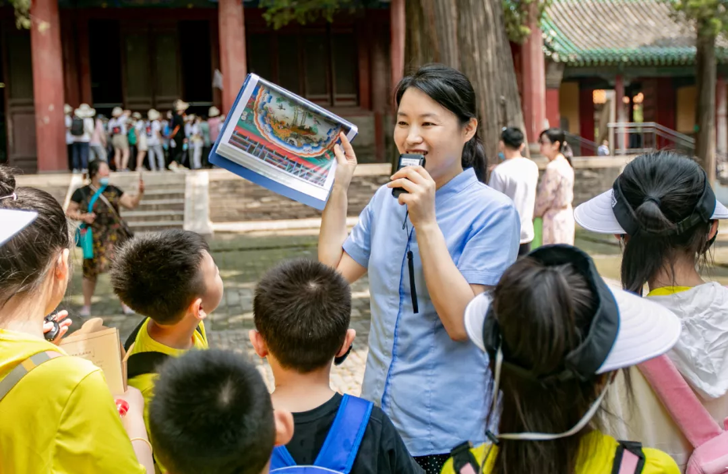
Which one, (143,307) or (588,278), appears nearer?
(588,278)

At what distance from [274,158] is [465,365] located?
0.94 meters

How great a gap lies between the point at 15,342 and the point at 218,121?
16.7 metres

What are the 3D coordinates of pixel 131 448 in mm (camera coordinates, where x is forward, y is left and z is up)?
(1569, 461, -420)

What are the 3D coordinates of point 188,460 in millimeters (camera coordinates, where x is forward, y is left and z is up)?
(1360, 302, -385)

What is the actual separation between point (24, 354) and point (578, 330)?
1.04 metres

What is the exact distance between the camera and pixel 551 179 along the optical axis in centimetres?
675

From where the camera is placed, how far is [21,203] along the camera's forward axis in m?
1.76

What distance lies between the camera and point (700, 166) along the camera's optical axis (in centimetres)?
207

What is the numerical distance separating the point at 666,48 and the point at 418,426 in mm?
23171

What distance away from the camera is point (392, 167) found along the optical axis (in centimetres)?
763

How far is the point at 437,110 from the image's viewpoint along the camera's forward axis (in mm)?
2197

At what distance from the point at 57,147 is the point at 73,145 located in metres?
0.38

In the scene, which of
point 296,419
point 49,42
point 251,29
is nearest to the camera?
point 296,419

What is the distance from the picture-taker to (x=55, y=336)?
2014 millimetres

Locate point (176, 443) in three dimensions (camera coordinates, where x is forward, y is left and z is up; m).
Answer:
(1.36, 0.32, -0.35)

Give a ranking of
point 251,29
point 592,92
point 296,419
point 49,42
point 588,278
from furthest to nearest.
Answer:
point 592,92, point 251,29, point 49,42, point 296,419, point 588,278

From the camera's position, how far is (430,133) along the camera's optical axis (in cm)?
219

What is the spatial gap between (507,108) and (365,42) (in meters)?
14.1

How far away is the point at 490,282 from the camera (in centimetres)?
207

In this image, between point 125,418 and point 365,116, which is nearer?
point 125,418

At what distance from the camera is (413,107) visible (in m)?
2.21

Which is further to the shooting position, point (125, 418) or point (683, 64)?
point (683, 64)
